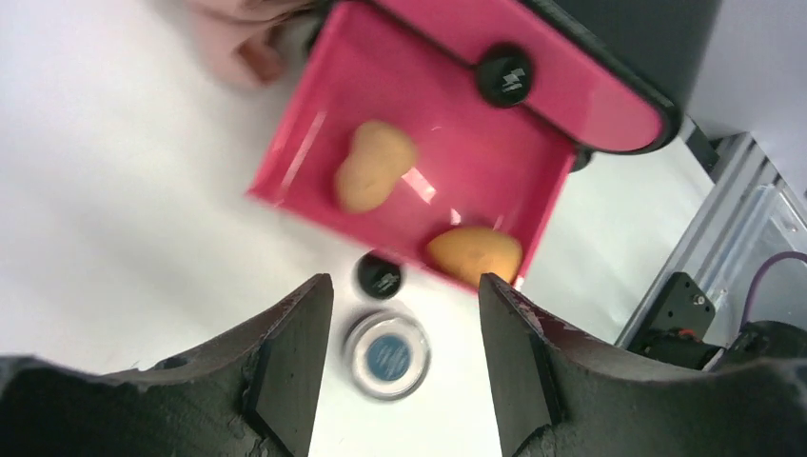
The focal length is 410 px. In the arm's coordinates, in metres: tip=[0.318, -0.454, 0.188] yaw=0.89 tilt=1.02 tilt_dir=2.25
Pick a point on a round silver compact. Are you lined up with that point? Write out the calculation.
Round silver compact: pixel (387, 356)
Spot straight below the gripper: (353, 277)
Error right in the picture ≈ 0.037 m
Error up in the picture ≈ -0.059 m
Picture right, in the arm's axes = (cos(yaw), sin(yaw)) = (cos(0.89), sin(0.89)) = (0.629, 0.777)
Picture up, in the arm's axes = (-sin(yaw), cos(yaw)) = (-0.777, 0.629)
Move = error right × picture right + error up × picture up = 0.037 × (0.629, 0.777) + (-0.059) × (-0.777, 0.629) = (0.069, -0.008) m
Goal = tip + move = (0.318, -0.454) + (0.069, -0.008) = (0.387, -0.462) m
Distance to move = √(0.069² + (-0.008)²) = 0.069 m
Lined up (within 0.02 m)? 0.069 ≥ 0.02, so no
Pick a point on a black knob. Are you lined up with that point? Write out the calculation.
Black knob: pixel (505, 71)
Spot straight below the gripper: (353, 277)
Error right in the picture ≈ 0.053 m
Error up in the picture ≈ 0.094 m
Picture right, in the arm's axes = (cos(yaw), sin(yaw)) = (cos(0.89), sin(0.89)) = (0.629, 0.777)
Picture up, in the arm's axes = (-sin(yaw), cos(yaw)) = (-0.777, 0.629)
Move = error right × picture right + error up × picture up = 0.053 × (0.629, 0.777) + 0.094 × (-0.777, 0.629) = (-0.040, 0.100) m
Goal = tip + move = (0.318, -0.454) + (-0.040, 0.100) = (0.278, -0.354) m
Distance to move = √((-0.040)² + 0.100²) = 0.108 m
Lined up (within 0.02 m)? 0.108 ≥ 0.02, so no
